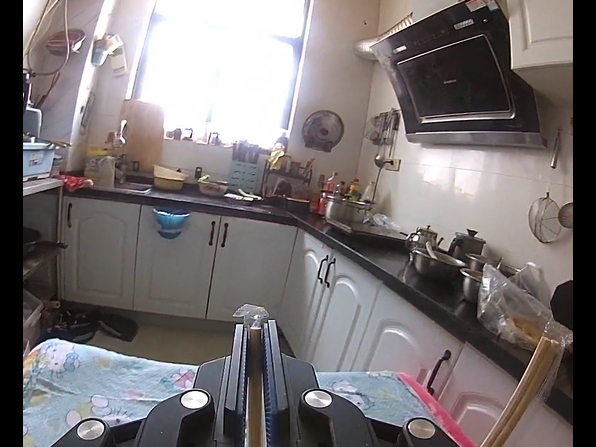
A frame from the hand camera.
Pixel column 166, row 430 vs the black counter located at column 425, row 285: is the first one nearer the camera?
yes
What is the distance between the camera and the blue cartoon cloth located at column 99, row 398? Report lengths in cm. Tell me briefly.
Depth: 39.3 cm.
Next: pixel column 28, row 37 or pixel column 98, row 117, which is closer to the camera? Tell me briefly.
It looks like pixel column 28, row 37 is nearer.
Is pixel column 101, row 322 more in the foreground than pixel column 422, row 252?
no
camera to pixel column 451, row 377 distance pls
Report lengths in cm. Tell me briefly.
Pixel column 451, row 377 sits about 65.4 cm away.
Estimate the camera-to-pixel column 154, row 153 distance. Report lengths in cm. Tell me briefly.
Somewhere near 196.4 cm.
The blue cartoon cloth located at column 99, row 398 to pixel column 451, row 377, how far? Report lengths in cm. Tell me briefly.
Looks like 72.5 cm.
